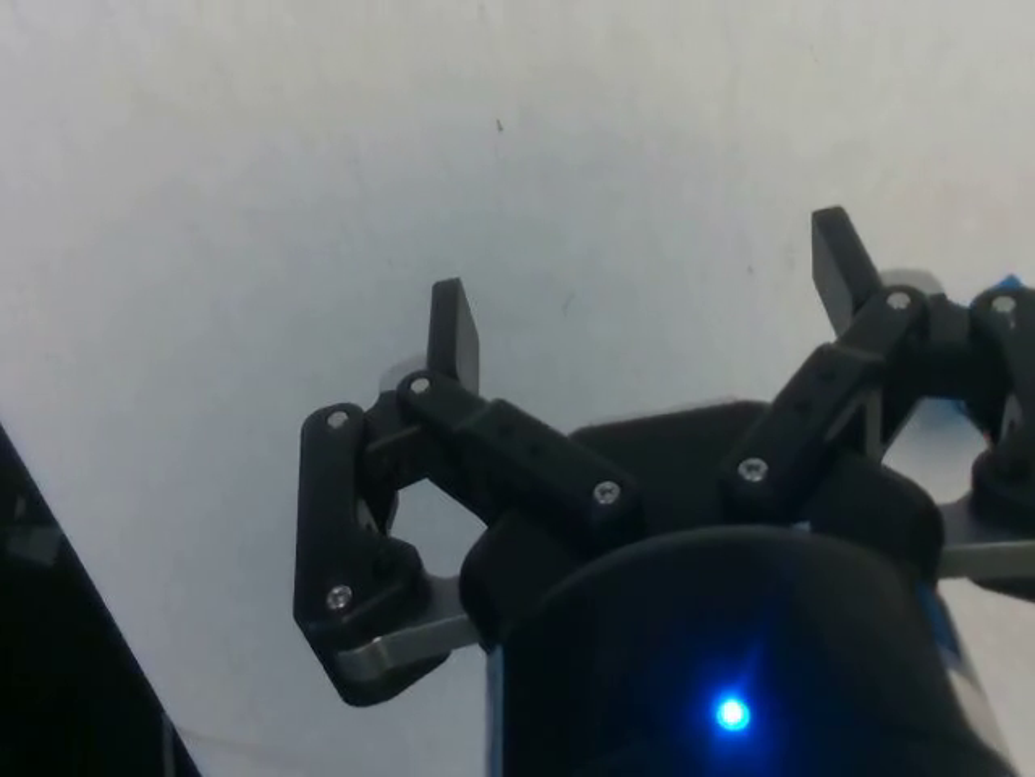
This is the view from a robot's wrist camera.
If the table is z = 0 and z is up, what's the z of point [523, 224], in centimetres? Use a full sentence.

Relative to the table, the height of point [523, 224] is 0.0 centimetres.

